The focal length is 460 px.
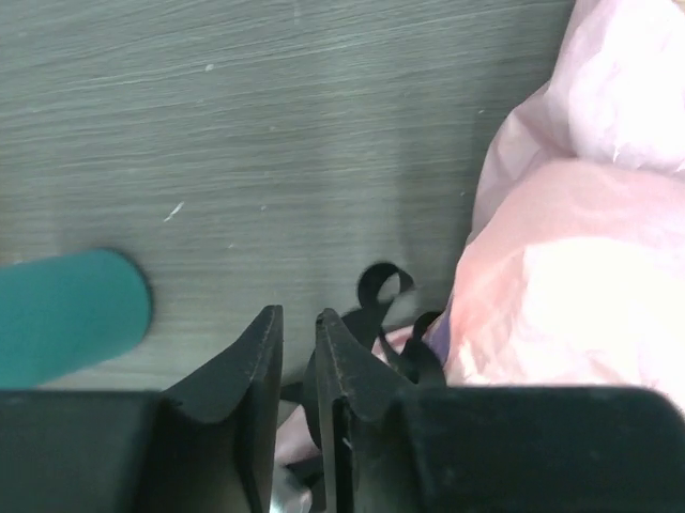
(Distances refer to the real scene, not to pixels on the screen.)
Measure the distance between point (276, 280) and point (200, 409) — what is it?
1.007 feet

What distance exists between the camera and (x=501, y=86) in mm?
326

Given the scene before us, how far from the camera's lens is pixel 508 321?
244mm

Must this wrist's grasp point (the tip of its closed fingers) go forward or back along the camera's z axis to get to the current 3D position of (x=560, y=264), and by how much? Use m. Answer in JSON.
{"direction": "forward", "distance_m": 0.074}

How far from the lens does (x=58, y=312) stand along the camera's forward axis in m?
0.305

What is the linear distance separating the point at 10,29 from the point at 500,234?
0.475 metres

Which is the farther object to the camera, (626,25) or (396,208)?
(396,208)

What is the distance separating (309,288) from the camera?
0.367 metres

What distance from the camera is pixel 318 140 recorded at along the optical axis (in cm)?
35.6

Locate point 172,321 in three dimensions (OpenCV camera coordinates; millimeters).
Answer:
(-150, 57, 398)

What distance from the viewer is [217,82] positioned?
0.370 meters

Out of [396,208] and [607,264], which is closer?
[607,264]

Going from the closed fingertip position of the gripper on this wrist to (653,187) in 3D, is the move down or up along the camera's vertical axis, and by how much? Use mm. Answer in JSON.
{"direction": "up", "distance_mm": 50}

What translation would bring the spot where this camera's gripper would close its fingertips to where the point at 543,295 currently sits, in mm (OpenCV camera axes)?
(111, -1, 80)

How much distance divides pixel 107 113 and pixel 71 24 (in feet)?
0.294

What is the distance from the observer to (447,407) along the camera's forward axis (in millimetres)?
36

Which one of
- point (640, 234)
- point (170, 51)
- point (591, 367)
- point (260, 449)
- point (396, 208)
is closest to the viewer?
point (260, 449)

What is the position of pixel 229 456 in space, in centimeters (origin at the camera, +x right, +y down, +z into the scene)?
(-1.6, 2.9, 6.4)

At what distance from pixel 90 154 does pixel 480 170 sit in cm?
33.3

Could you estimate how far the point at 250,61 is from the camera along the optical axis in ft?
1.190

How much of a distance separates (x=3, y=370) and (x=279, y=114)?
0.848 feet

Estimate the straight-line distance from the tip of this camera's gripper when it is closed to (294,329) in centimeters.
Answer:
22.9

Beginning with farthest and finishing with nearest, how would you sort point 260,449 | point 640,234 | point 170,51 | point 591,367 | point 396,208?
point 170,51, point 396,208, point 591,367, point 640,234, point 260,449

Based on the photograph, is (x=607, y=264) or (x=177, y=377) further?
(x=177, y=377)

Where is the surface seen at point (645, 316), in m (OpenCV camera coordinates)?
(0.135, 0.027, 0.215)

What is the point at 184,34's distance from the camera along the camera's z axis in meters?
0.373

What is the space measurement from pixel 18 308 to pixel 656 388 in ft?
1.177
